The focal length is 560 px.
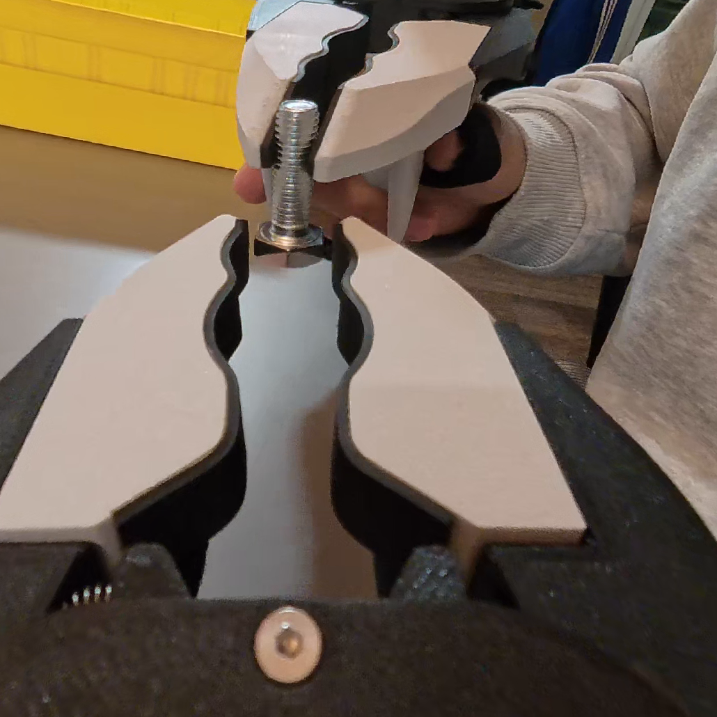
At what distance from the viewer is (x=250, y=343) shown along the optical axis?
10.72 inches

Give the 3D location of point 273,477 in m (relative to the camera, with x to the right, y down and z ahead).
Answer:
(-0.034, 0.042, 0.219)

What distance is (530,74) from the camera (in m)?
2.003

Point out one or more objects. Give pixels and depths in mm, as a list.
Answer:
- grey-sleeved person (715, 246): 240 mm
- yellow bin (79, 72): 353 mm
- silver bolt (294, 166): 119 mm
- hex nut (290, 246): 127 mm

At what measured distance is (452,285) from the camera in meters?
0.104

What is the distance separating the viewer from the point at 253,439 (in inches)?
9.06

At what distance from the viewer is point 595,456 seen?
78 millimetres

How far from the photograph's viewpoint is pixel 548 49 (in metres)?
1.920

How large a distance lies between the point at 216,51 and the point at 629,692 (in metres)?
0.392

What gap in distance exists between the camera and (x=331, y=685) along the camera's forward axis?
0.174 ft

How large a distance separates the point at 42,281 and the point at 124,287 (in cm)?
21.1

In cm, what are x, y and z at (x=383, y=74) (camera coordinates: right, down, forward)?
(0.6, -7.0, 13.0)

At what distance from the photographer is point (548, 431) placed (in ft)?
0.263

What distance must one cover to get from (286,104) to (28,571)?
0.098 meters

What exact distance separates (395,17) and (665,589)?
0.596 ft
